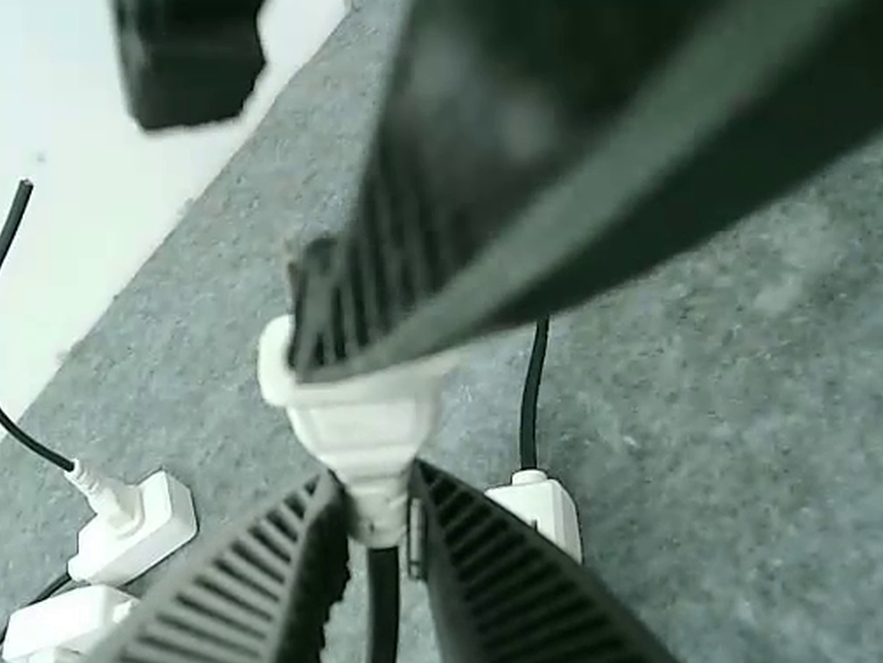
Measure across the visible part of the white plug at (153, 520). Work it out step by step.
Real size ≈ 4.7 cm
Endpoints: (88, 523), (194, 519)
Apparent size = √((194 − 88)² + (523 − 519)²) = 106 px
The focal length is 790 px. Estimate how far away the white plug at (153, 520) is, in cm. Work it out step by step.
Distance = focal length × real size / apparent size = 790 × 4.7 / 106 = 35.0 cm
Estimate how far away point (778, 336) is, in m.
0.256
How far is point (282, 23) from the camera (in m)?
0.534
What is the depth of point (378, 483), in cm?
11.4
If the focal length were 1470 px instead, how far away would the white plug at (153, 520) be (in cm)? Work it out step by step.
Distance = focal length × real size / apparent size = 1470 × 4.7 / 106 = 65.2 cm
